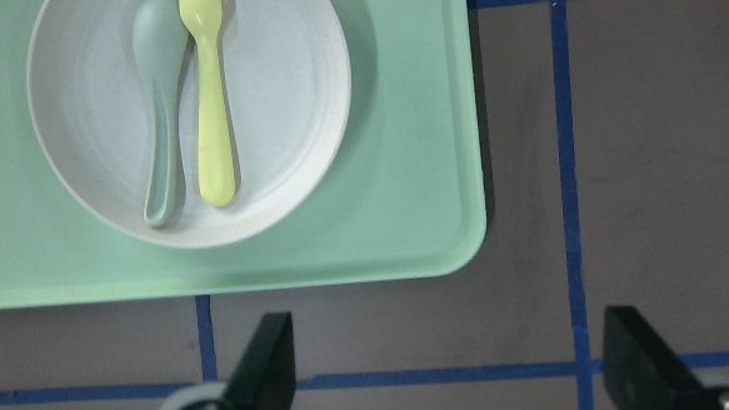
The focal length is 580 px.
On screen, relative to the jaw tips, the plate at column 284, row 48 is higher.
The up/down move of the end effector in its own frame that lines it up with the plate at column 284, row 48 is 8.1 centimetres up.
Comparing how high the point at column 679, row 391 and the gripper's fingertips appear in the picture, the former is lower.
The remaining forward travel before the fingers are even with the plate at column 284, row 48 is 21.6 centimetres.
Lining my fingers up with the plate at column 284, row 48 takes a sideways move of 8.9 centimetres left.
